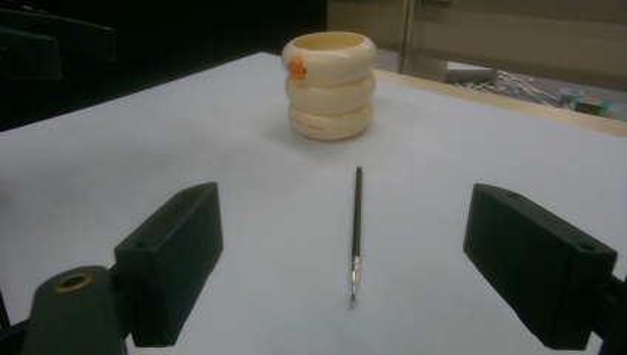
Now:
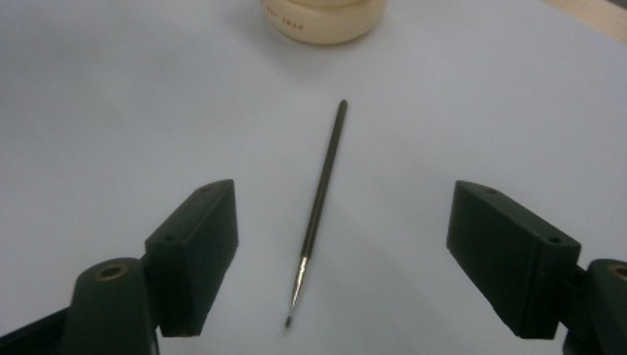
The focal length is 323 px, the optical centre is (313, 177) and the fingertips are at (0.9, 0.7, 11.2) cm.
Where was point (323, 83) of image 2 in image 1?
[339, 161]
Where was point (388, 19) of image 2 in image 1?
[377, 122]
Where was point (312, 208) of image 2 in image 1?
[353, 229]
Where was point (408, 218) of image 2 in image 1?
[428, 231]
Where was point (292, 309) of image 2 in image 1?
[354, 289]
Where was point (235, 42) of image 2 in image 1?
[273, 144]
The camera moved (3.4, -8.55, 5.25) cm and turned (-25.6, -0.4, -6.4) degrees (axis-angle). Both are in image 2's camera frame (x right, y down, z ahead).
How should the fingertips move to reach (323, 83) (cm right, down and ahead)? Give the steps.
In image 1: (339, 161)
Lens distortion: small
Without the rotation = (339, 161) rotated by (25.6, 0.4, 6.4) degrees = (356, 6)
Disparity in y = 6 - 83 = -77 px
Pixels from centre = 6 - 177 = -171 px
Depth = (focal length * move down - pixels from centre * move ahead) / disparity = (323 * (-8.55) - (-171) * 5.25) / (-77) = (-2761.65 - (-897.75)) / (-77) = -1863.9 / (-77) = 24.2 cm
Right of the camera = (x - centre x) * depth / focal length = (323 - 313) * 24.2 / 323 = 0.7 cm
Down from the camera = (y - centre y) * depth / focal length = (83 - 177) * 24.2 / 323 = -7.0 cm
From the fingertips = (right, down, depth) - fingertips = (0.7, -7.0, 24.2) - (0.9, 0.7, 11.2) = (-0.2, -7.7, 13.0) cm
Between the fingers? no
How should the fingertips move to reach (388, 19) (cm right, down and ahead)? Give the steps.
In image 1: (377, 122)
Lens distortion: small
Without the rotation = (377, 122) rotated by (25.6, 0.4, 6.4) degrees = (409, -41)
Disparity in y = -41 - 19 = -60 px
Pixels from centre = -41 - 177 = -218 px
Depth = (focal length * move down - pixels from centre * move ahead) / disparity = (323 * (-8.55) - (-218) * 5.25) / (-60) = (-2761.65 - (-1144.5)) / (-60) = -1617.15 / (-60) = 27.0 cm
Right of the camera = (x - centre x) * depth / focal length = (388 - 313) * 27.0 / 323 = 6.3 cm
Down from the camera = (y - centre y) * depth / focal length = (19 - 177) * 27.0 / 323 = -13.2 cm
From the fingertips = (right, down, depth) - fingertips = (6.3, -13.2, 27.0) - (0.9, 0.7, 11.2) = (5.4, -13.9, 15.8) cm
Between the fingers? no
